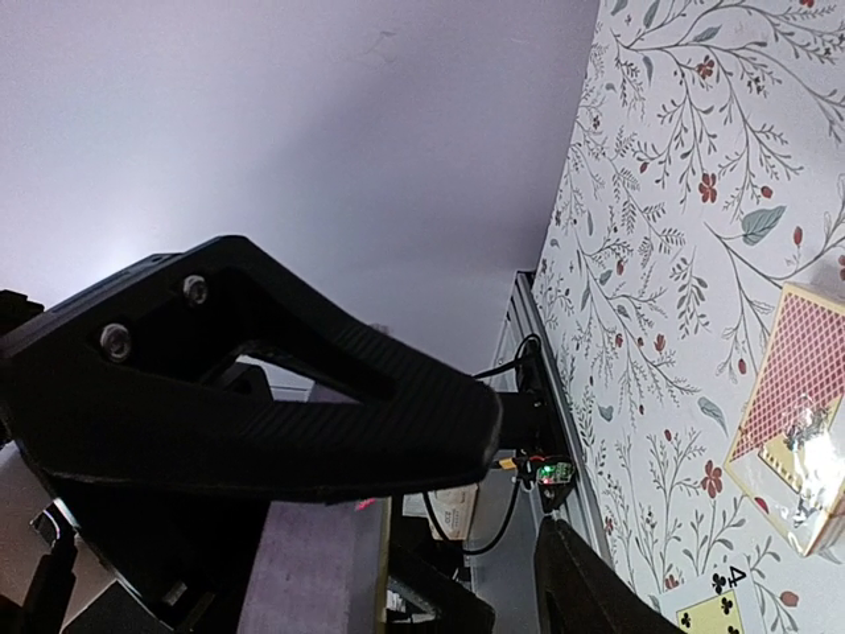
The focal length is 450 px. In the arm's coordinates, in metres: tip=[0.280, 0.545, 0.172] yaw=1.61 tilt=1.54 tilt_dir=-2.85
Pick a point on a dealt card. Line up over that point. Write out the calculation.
Dealt card: pixel (717, 604)
Going straight down, the gripper lands at: (431, 545)
Offset right in the picture: about -0.108 m, after correcting for the viewing angle (in raw pixels, the point is right of the landing spot)
Offset up in the picture: about -0.009 m
Picture right, in the arm's axes = (cos(yaw), sin(yaw)) = (cos(1.61), sin(1.61)) = (-0.039, 0.999)
Picture up, in the arm's axes = (-sin(yaw), cos(yaw)) = (-0.999, -0.039)
Move = offset right * picture right + offset up * picture up = -0.108 * (-0.039, 0.999) + (-0.009) * (-0.999, -0.039) = (0.013, -0.108) m
Target = tip + move = (0.280, 0.545) + (0.013, -0.108) = (0.293, 0.437) m
Length of the move = sqrt(0.013^2 + (-0.108)^2) = 0.109 m
Lined up before moving (within 0.02 m)? 0.109 >= 0.02, so no
